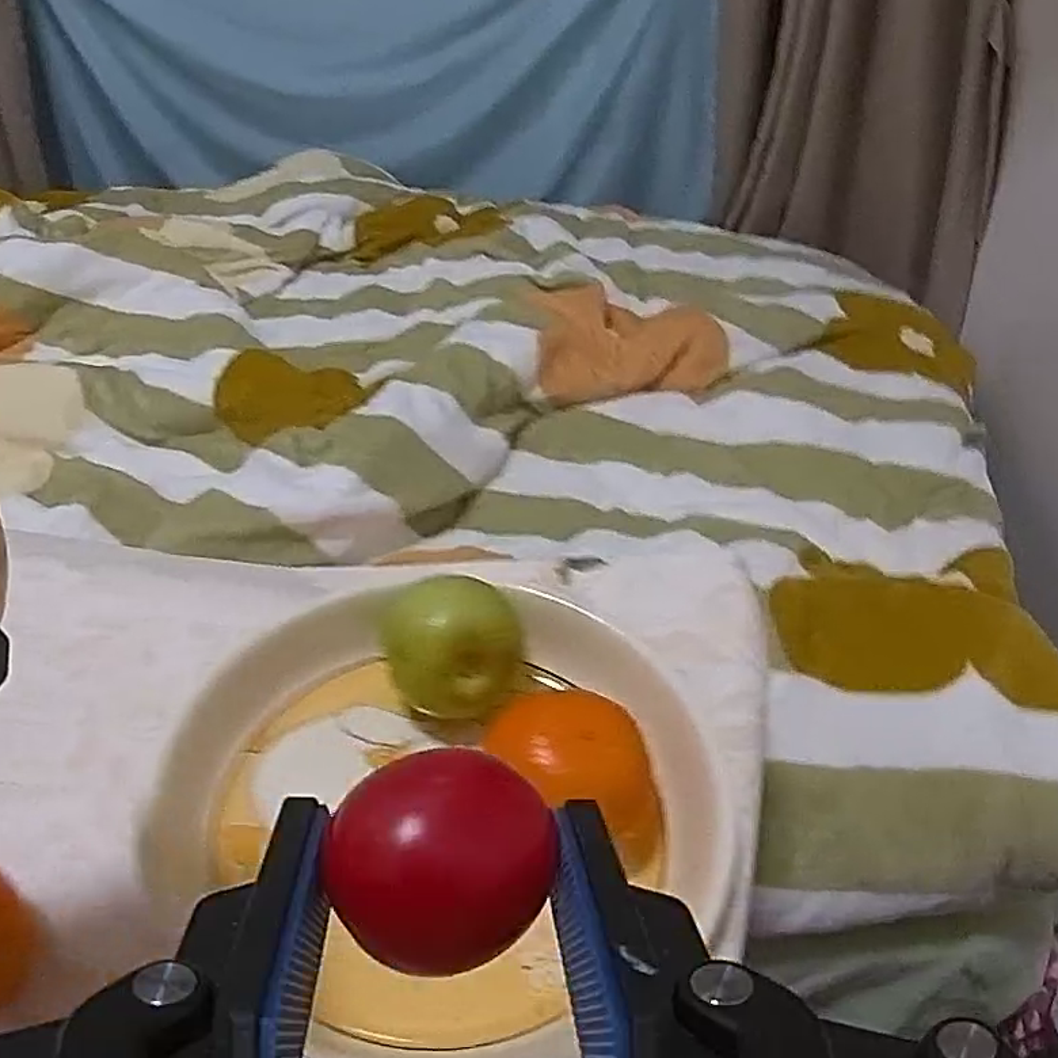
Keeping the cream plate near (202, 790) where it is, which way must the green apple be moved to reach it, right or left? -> Left
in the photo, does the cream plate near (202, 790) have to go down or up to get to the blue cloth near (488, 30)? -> Up
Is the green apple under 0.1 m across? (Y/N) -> Y
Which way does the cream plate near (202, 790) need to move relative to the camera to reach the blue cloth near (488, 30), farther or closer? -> Farther
